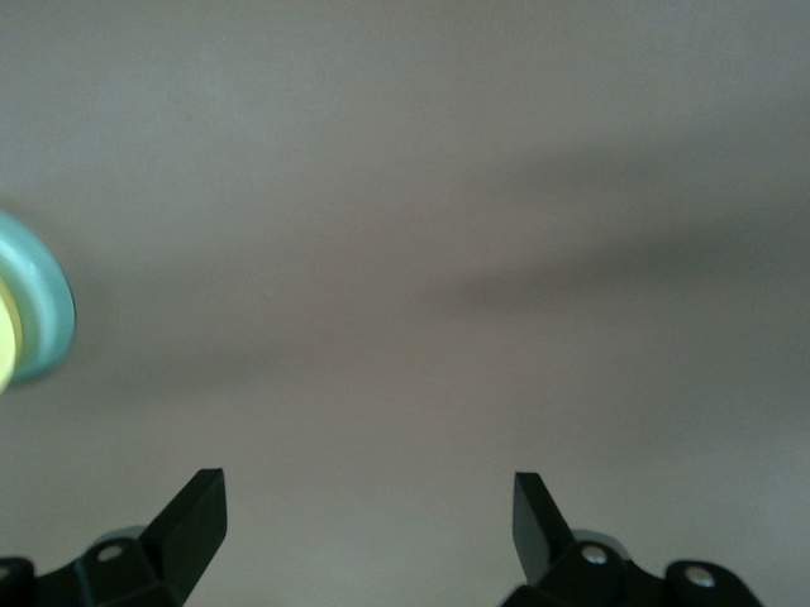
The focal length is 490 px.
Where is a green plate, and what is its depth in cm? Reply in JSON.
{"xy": [37, 311], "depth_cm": 43.8}
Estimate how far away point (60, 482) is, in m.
0.548
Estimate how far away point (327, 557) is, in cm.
56.9
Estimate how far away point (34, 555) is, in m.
0.588
